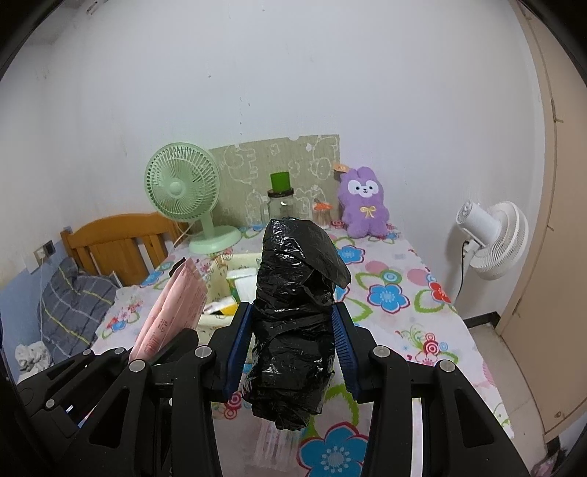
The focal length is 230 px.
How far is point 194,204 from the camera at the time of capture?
0.52m

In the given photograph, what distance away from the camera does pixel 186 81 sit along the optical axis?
0.53 metres

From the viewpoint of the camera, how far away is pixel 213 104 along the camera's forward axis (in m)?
0.58

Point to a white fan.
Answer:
(492, 239)

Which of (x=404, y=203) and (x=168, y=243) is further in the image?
(x=168, y=243)

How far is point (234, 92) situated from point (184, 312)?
695 millimetres

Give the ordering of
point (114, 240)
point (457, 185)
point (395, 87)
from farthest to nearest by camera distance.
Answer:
point (114, 240), point (457, 185), point (395, 87)

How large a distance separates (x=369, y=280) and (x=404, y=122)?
0.53 metres

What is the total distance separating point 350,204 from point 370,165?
17.4 centimetres

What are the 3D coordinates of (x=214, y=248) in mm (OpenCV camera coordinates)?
(-221, -7, 624)

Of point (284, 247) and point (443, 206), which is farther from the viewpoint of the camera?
point (443, 206)

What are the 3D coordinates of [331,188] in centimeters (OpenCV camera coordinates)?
(12.7, -20.2, 70.0)

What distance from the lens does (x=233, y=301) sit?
299 mm

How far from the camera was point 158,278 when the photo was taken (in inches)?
20.56

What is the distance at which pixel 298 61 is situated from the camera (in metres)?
0.50

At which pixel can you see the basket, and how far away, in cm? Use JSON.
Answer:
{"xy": [239, 262], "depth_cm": 38.0}

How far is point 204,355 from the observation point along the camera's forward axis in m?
0.07

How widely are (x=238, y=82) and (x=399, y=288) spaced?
720 millimetres

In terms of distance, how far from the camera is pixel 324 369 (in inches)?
3.58
